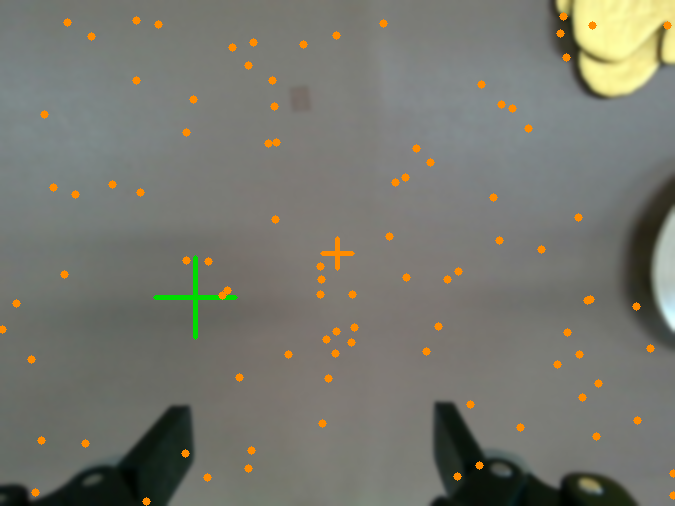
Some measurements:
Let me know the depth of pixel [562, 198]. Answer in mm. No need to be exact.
That's 545 mm.
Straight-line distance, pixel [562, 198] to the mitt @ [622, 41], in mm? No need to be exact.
Best guess: 191 mm.
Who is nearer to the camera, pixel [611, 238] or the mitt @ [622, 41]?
It looks like the mitt @ [622, 41] is nearer.
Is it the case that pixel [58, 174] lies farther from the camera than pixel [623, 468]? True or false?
False.
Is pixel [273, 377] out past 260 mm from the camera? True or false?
True.
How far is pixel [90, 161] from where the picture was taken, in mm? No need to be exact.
514 mm from the camera.
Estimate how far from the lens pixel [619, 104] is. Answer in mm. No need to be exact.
I'd estimate 521 mm.
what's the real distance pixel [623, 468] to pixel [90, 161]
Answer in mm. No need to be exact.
Close to 900 mm.
